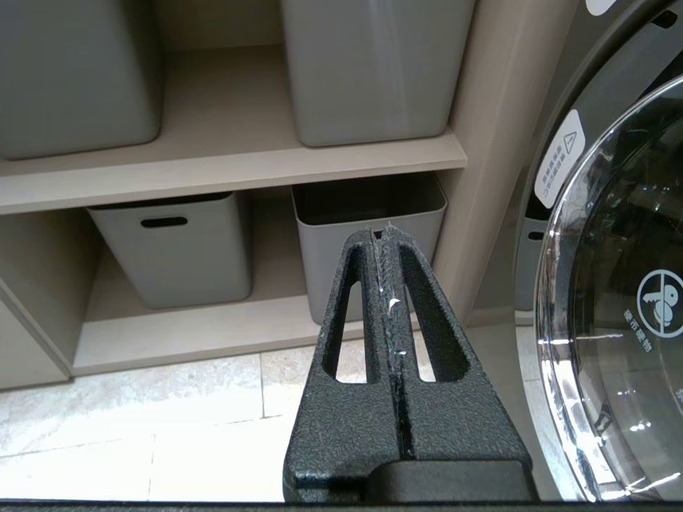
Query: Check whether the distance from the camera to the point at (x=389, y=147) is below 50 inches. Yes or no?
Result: Yes
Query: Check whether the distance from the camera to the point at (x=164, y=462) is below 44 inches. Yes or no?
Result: Yes
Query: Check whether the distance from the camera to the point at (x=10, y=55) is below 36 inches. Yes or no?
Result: Yes
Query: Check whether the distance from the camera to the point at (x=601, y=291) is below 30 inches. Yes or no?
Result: Yes
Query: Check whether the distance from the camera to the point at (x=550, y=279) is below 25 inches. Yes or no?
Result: Yes
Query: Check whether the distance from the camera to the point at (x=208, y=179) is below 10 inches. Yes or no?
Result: No
